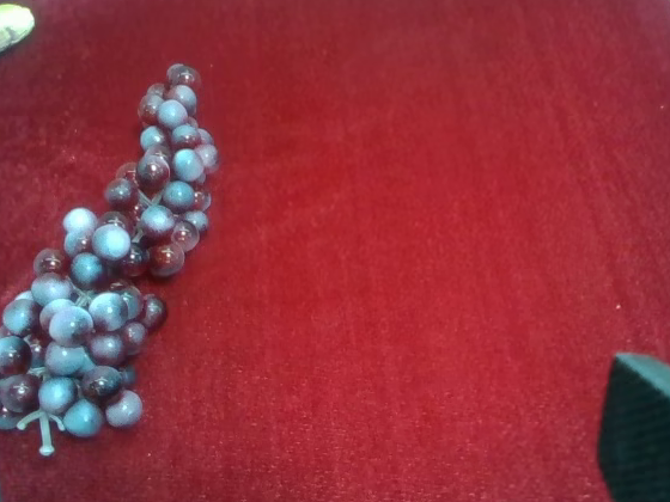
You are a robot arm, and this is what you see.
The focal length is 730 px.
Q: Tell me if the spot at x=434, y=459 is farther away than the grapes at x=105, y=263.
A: nope
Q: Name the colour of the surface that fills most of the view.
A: Deep red.
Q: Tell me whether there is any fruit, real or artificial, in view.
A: Yes, there is.
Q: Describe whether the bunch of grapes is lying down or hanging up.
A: The bunch of grapes is lying down on the cloth-like surface.
